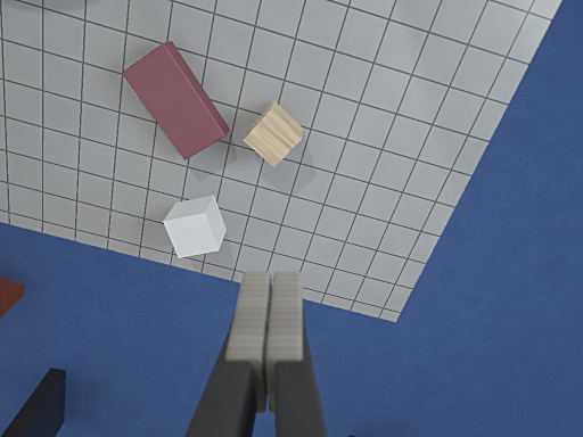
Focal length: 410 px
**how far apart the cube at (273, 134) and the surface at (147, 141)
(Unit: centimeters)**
Best guess: 11.7 cm.

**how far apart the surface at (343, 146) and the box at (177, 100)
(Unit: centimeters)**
Best guess: 13.8 cm.

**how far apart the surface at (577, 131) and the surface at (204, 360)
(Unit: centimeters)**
Best guess: 159.4 cm.

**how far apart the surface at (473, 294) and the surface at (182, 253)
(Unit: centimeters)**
Best guess: 143.6 cm.

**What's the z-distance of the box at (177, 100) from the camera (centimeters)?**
Maybe 31.5 cm.

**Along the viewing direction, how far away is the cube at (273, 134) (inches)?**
Somewhere near 12.3 in.

